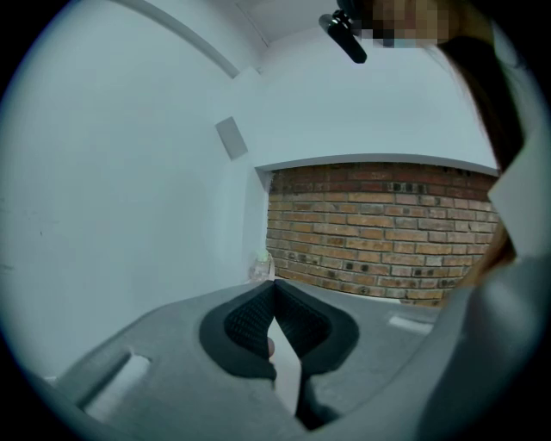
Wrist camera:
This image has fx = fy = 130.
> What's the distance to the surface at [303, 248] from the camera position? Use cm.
72.9 cm
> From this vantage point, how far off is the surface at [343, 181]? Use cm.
64.0 cm
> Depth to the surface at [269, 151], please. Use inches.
27.1 in
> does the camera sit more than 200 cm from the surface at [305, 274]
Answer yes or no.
no
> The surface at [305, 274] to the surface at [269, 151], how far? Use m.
0.736 m
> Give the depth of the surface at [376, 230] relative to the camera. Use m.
0.546 m
